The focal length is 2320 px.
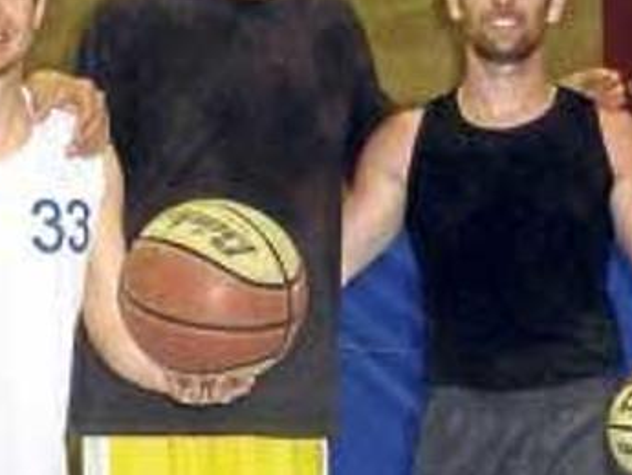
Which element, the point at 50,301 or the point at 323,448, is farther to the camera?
the point at 323,448

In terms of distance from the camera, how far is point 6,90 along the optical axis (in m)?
4.20

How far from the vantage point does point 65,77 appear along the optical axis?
4.39 m

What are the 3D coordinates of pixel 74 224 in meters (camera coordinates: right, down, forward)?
(-0.43, -0.02, 4.18)

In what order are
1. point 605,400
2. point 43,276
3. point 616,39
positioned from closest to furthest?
point 43,276, point 605,400, point 616,39

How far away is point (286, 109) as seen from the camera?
4956 millimetres

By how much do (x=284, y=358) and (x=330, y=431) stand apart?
0.75 ft

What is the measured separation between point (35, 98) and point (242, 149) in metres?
0.75

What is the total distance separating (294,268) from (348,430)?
208 inches

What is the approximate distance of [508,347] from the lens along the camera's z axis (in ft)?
16.0

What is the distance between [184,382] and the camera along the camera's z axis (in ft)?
14.3

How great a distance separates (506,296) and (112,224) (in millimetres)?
1007

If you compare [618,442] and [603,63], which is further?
[603,63]

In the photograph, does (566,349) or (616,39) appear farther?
(616,39)

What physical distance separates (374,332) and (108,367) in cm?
520

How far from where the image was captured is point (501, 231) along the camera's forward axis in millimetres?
4925

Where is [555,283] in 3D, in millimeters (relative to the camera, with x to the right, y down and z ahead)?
(508, 97, 4903)

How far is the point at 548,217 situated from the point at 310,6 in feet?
2.29

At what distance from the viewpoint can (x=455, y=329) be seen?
4.96 metres

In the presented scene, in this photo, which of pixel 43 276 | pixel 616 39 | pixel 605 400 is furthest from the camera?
pixel 616 39

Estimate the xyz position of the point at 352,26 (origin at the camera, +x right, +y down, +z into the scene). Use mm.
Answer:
(81, -462, 5123)

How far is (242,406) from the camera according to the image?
478 cm

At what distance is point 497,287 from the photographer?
4913mm
